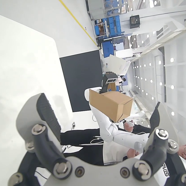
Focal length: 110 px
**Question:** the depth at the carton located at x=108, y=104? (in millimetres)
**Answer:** 395 mm.

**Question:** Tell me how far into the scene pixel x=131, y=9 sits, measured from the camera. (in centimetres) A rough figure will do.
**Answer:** 580 cm.

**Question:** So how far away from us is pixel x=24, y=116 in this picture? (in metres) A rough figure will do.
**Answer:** 0.09 m.

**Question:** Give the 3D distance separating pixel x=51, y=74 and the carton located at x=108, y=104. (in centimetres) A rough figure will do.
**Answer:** 46 cm.

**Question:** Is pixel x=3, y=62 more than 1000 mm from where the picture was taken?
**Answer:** No.

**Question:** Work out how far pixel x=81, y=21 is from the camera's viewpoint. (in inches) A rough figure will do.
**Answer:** 152 in.

